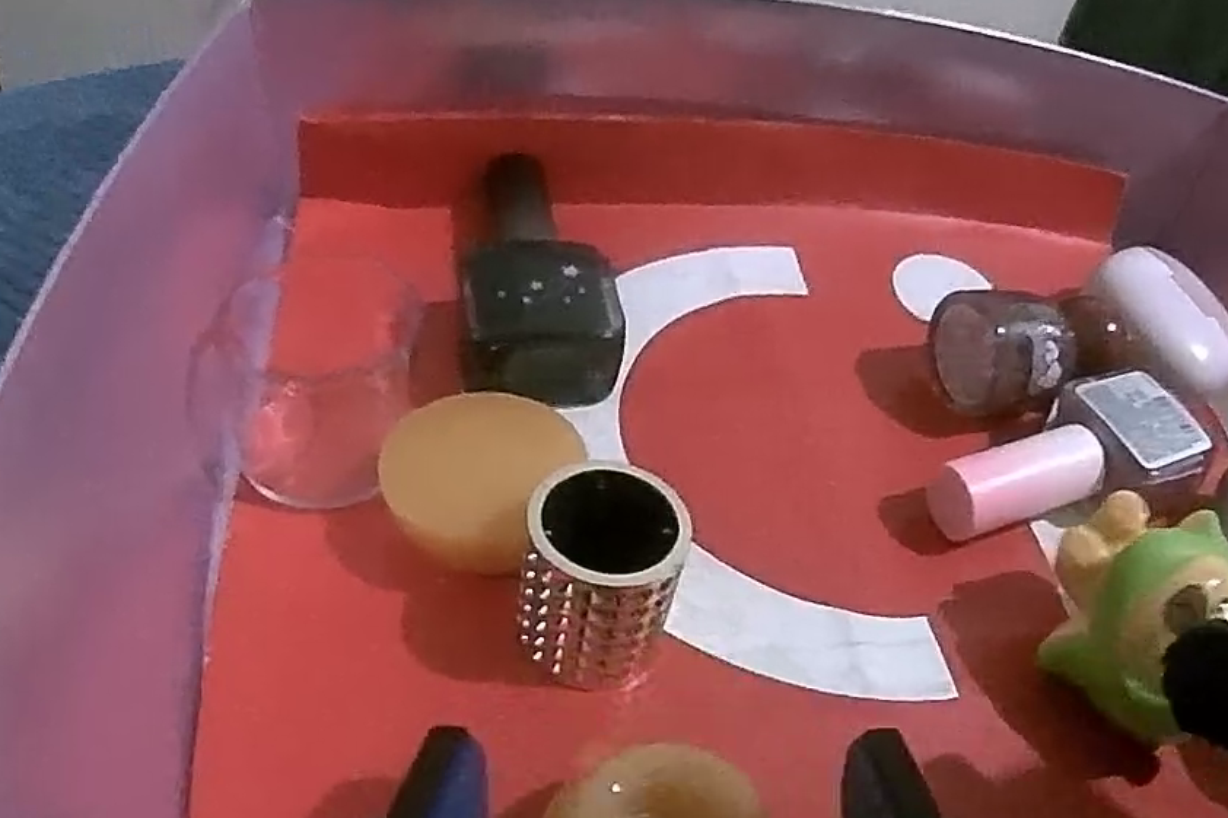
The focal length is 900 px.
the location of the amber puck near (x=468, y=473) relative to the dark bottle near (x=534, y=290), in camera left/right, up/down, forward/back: 0.7 cm to the left, 4.0 cm down and 2.7 cm back
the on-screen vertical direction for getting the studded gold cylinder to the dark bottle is up
